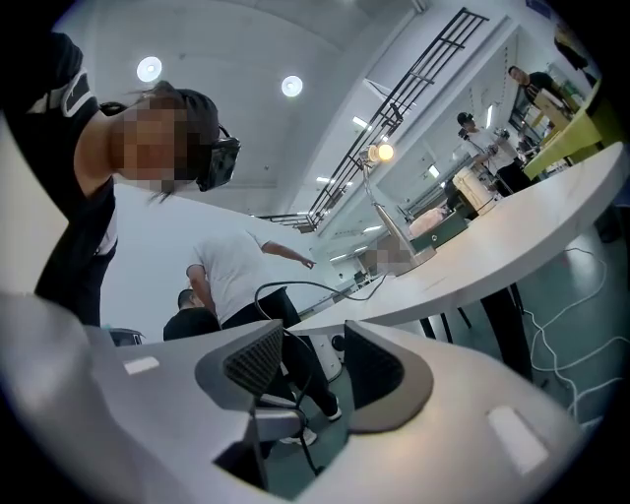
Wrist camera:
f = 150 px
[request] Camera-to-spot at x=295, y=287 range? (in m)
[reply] around 2.166 meters
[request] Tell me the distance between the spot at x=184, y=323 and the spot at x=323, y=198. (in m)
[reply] around 4.995 meters
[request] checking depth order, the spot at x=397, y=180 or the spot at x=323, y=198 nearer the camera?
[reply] the spot at x=397, y=180
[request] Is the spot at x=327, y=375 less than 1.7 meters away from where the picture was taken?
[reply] yep
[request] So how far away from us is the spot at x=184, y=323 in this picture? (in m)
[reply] around 0.738 meters
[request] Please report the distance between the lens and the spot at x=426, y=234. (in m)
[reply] around 0.489 meters
